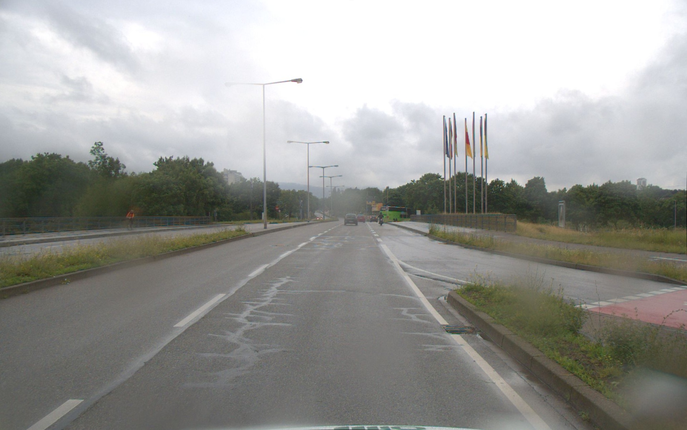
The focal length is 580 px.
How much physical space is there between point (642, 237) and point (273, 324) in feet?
75.7

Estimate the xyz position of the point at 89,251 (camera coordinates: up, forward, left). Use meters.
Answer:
(-0.96, 14.66, 6.57)

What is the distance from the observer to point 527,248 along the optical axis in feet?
71.2

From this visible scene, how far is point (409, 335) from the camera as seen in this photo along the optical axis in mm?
7195

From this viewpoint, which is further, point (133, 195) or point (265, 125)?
point (133, 195)

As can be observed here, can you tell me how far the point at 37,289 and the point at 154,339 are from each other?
5025 mm

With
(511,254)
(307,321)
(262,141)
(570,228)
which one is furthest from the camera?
(262,141)

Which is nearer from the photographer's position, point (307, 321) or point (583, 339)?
point (583, 339)

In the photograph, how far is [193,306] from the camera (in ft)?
29.3

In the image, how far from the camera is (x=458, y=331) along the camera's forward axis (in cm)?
757

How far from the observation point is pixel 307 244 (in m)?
25.3

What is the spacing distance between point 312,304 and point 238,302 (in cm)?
122

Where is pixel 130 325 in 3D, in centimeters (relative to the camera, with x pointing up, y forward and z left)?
(-138, 736, 278)

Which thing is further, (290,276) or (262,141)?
(262,141)

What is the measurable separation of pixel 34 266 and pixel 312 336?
721 cm

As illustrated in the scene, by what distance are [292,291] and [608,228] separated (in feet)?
76.0

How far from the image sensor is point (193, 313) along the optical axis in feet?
27.4

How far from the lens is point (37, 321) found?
299 inches

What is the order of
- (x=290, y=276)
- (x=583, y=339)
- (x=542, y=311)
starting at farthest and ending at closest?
(x=290, y=276) → (x=542, y=311) → (x=583, y=339)

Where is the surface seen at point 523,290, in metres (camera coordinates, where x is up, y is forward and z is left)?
(-1.19, 9.19, -2.77)

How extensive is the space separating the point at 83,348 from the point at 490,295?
20.8 feet

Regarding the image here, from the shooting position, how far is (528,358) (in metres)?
5.96

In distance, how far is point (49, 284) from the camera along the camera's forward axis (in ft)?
36.3
